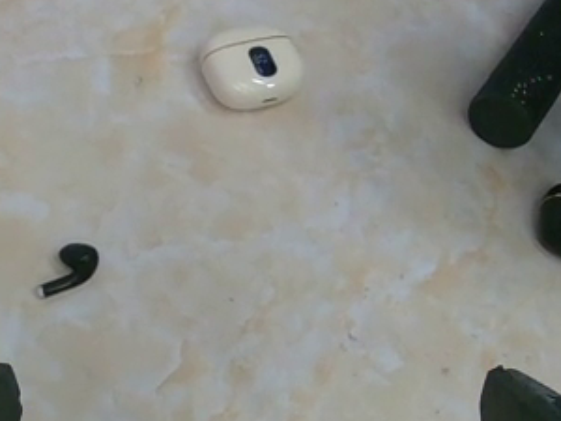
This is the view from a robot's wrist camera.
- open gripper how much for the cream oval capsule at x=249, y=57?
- roughly 5.2 centimetres
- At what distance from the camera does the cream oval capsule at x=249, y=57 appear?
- roughly 42.0 centimetres
